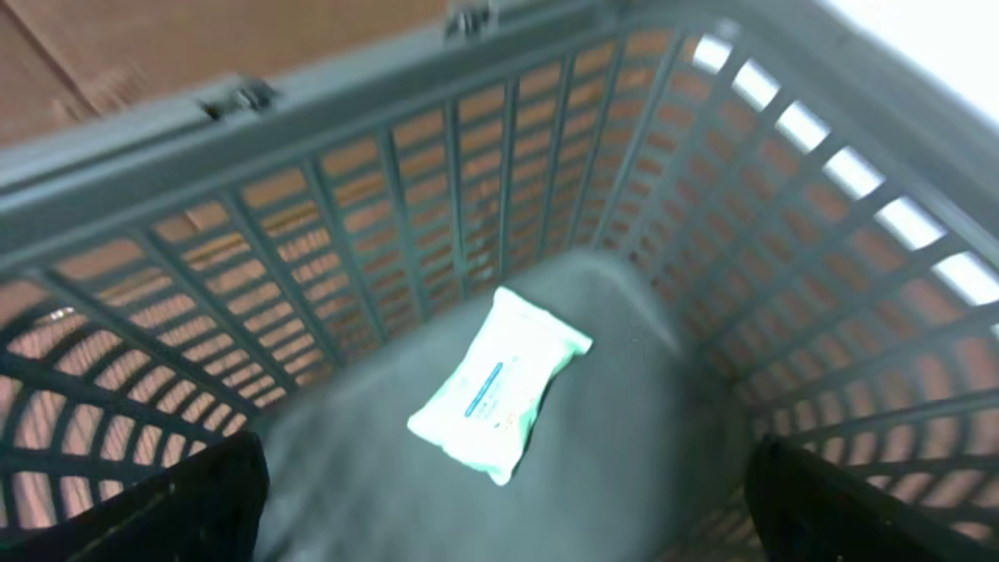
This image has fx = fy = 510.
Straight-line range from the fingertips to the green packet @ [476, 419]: 280 millimeters.
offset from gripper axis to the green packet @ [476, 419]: Left 19 millimeters; down 178 millimeters.
